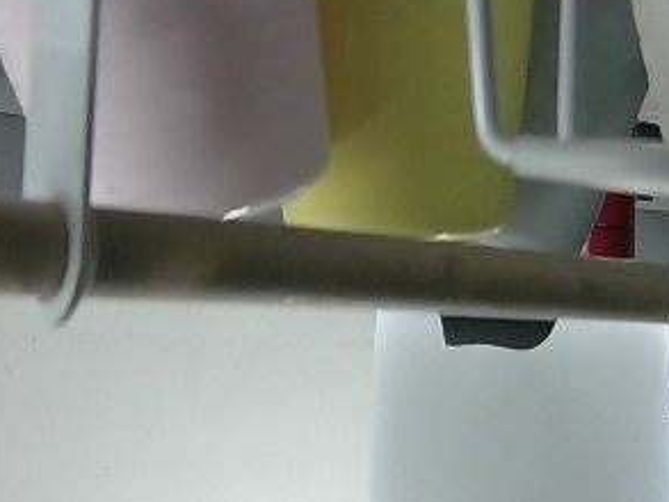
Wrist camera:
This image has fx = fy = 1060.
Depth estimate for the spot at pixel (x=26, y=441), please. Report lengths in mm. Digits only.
2603
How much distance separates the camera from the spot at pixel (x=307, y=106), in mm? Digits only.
214
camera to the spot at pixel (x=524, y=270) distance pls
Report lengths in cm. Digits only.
19.7
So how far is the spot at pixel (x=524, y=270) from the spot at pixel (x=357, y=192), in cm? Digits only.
5.7
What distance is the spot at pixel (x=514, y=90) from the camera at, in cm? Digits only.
25.3
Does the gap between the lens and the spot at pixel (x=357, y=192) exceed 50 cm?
no
